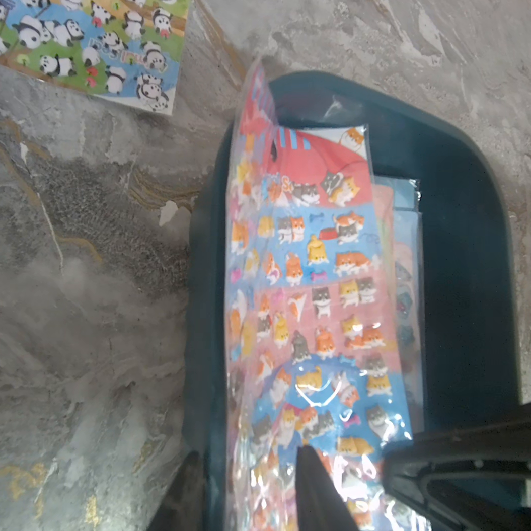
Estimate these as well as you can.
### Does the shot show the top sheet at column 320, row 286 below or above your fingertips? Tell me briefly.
The top sheet at column 320, row 286 appears above the fingertips in the shot.

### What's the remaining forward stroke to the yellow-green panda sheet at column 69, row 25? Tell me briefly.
4.6 inches from the fingertips.

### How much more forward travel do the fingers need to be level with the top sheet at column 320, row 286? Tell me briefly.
2.6 inches in the pointing direction.

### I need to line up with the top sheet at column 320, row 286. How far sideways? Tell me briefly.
About 1.2 inches right, I think.

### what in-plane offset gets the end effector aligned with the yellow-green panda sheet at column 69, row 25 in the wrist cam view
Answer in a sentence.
The move is 3.2 inches left and 4.4 inches up.

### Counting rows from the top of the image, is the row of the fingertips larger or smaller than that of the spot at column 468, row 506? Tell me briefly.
The row number is smaller for the fingertips.

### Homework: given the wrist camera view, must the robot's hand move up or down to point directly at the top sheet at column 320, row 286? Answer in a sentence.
It's up.

